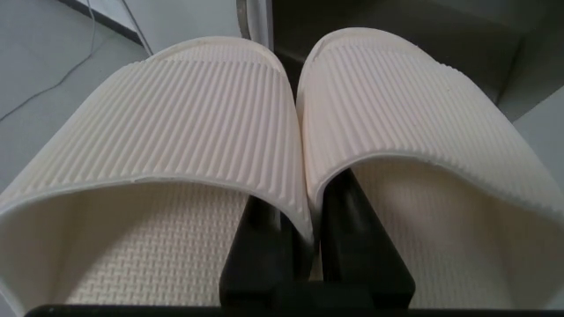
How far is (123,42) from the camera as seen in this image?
3.141 feet

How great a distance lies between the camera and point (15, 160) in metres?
1.051
